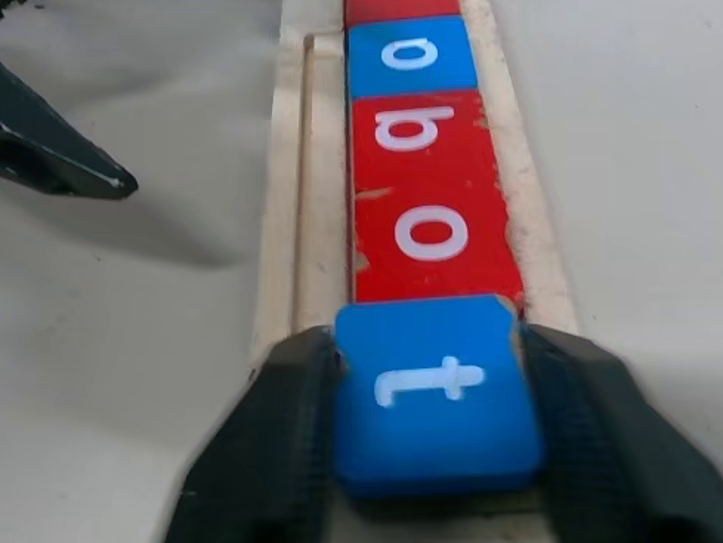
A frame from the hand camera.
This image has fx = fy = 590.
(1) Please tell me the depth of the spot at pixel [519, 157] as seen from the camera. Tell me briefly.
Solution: Somewhere near 13.4 centimetres.
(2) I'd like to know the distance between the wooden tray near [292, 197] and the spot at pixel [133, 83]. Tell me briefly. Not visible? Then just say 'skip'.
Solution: About 7.3 centimetres.
